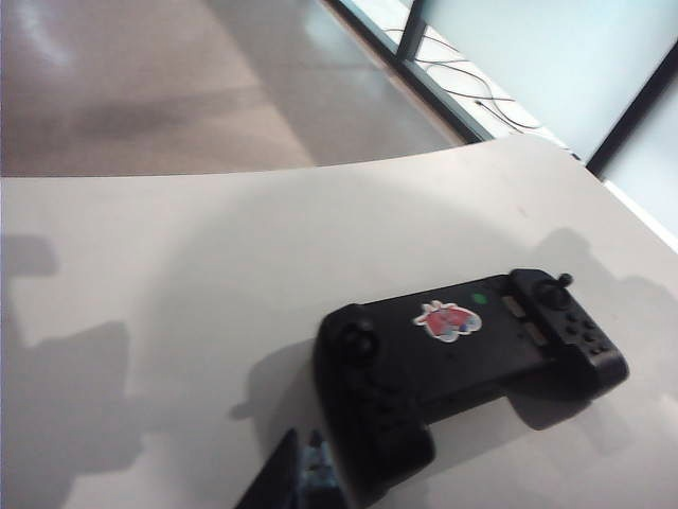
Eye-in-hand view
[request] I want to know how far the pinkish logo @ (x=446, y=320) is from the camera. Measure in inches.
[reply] 13 inches
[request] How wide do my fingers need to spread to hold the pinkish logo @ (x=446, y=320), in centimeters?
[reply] 4 centimeters
